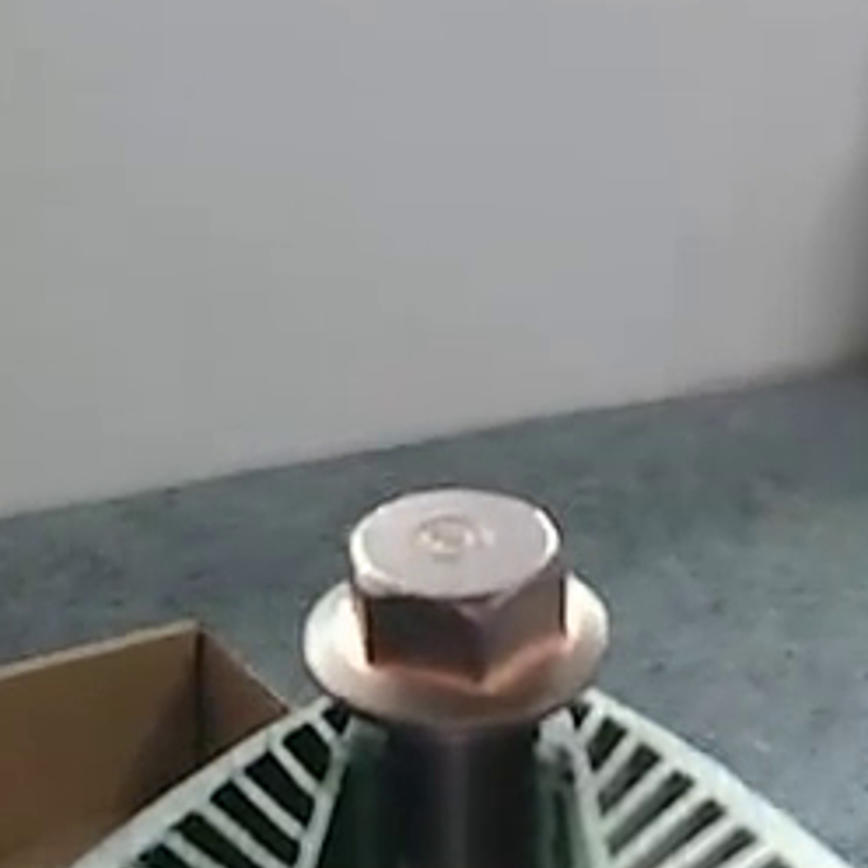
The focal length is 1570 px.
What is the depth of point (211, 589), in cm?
49.0
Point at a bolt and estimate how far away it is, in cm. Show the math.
Position in the image: (453, 568)
Edges: (351, 586), (565, 586)
Apparent size = 565 - 351 = 214 px
True size: about 1.6 cm
Depth = focal length * true size / apparent size = 1570 * 1.6 / 214 = 11.7 cm
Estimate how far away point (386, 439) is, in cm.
58.7
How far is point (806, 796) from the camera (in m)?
0.425
